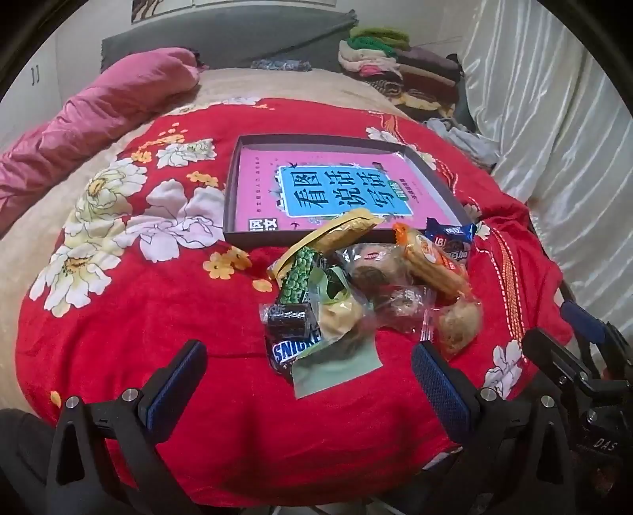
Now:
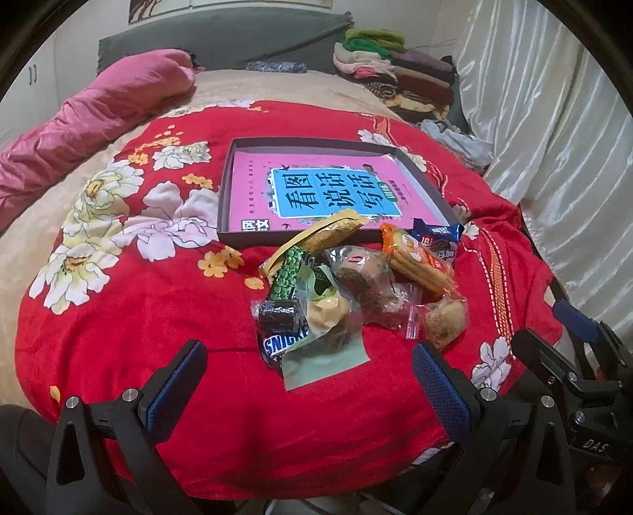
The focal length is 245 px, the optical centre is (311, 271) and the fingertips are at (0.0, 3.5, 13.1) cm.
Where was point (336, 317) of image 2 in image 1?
[350, 322]
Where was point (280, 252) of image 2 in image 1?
[290, 253]
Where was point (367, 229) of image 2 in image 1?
[380, 229]
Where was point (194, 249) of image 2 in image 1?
[198, 249]
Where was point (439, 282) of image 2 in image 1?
[453, 284]
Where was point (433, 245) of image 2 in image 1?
[446, 246]
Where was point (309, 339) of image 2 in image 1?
[321, 346]
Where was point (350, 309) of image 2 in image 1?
[363, 314]
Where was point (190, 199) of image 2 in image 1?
[195, 197]
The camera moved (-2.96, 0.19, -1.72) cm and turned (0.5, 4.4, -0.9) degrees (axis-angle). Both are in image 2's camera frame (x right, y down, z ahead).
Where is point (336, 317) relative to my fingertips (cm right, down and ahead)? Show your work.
Match in image 1: (350, 322)
Lens distortion: small
Without the rotation = (350, 322) rotated by (-0.5, -4.4, 0.9) degrees = (330, 324)
Parallax in y = 324 - 317 = 7 px, too small to triangulate
Estimated depth: about 17.5 cm
Right of the camera = (x - centre x) * depth / focal length = (336 - 311) * 17.5 / 245 = 1.8 cm
Down from the camera = (y - centre y) * depth / focal length = (317 - 271) * 17.5 / 245 = 3.3 cm
From the fingertips = (right, down, depth) - fingertips = (1.8, 3.3, 17.5) - (0.0, 3.5, 13.1) = (1.8, -0.2, 4.4) cm
Between the fingers? no
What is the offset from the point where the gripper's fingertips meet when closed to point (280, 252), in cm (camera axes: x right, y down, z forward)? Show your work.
Match in image 1: (290, 253)
Lens distortion: small
Without the rotation = (290, 253) rotated by (-0.5, -4.4, 0.9) degrees = (271, 255)
Parallax in x = 271 - 280 = -9 px, too small to triangulate
Estimated depth: about 20.4 cm
Right of the camera = (x - centre x) * depth / focal length = (280 - 311) * 20.4 / 245 = -2.6 cm
Down from the camera = (y - centre y) * depth / focal length = (252 - 271) * 20.4 / 245 = -1.6 cm
From the fingertips = (right, down, depth) - fingertips = (-2.6, -1.6, 20.4) - (0.0, 3.5, 13.1) = (-2.6, -5.1, 7.3) cm
Between the fingers? no
